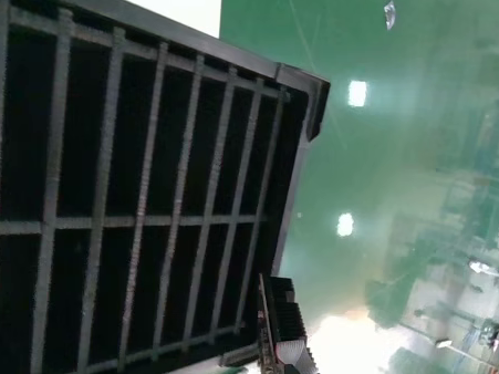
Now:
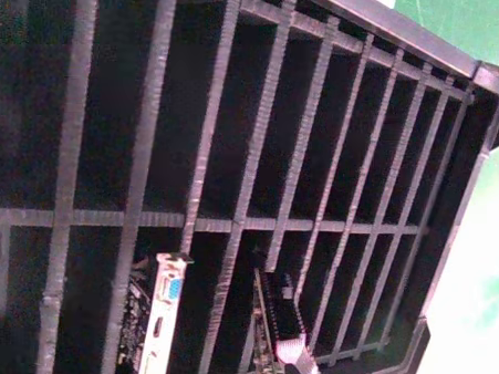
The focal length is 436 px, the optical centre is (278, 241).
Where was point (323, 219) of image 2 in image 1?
[146, 214]
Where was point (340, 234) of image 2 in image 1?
[168, 227]
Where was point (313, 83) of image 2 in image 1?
[108, 89]
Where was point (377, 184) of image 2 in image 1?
[201, 178]
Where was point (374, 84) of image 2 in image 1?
[180, 87]
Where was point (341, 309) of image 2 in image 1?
[184, 297]
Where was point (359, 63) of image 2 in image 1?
[156, 69]
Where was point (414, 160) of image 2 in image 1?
[237, 155]
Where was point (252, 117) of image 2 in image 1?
[46, 124]
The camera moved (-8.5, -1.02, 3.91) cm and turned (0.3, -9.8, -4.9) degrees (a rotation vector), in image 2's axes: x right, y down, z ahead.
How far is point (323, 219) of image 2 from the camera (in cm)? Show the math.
Same point in image 1: (146, 214)
Lens distortion: small
With the camera's turn undone = (146, 214) rotated by (-0.3, 9.8, 4.9) degrees = (227, 210)
Parallax in x = 227 - 323 = -96 px
Pixels from centre = 227 - 278 = -51 px
Depth = (focal length · move right - pixels from centre · move ahead) / parallax = (436 · (-8.5) - (-51) · 3.91) / (-96) = (-3706 - (-199.41)) / (-96) = -3506.59 / (-96) = 36.5 cm
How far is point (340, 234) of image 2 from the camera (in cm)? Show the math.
Same point in image 1: (168, 227)
Lens distortion: small
With the camera's turn undone = (168, 227) rotated by (-0.3, 9.8, 4.9) degrees = (246, 224)
Parallax in x = 246 - 340 = -94 px
Pixels from centre = 246 - 278 = -32 px
Depth = (focal length · move right - pixels from centre · move ahead) / parallax = (436 · (-8.5) - (-32) · 3.91) / (-94) = (-3706 - (-125.12)) / (-94) = -3580.88 / (-94) = 38.1 cm
